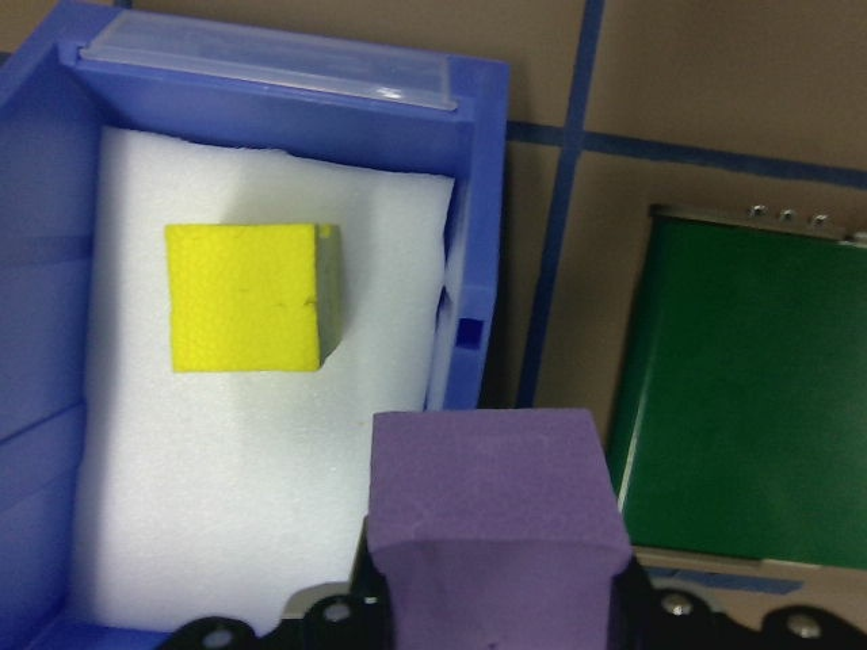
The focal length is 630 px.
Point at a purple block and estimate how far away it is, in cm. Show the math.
Position in the image: (497, 540)
Endpoints: (367, 529), (623, 529)
Apparent size = 623 - 367 = 256 px
Actual size ~ 5.2 cm
Depth = focal length * actual size / apparent size = 630 * 5.2 / 256 = 12.8 cm
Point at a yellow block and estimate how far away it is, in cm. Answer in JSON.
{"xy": [254, 287], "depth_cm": 24.8}
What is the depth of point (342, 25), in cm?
32.1
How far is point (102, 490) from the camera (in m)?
0.324
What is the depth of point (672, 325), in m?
0.276
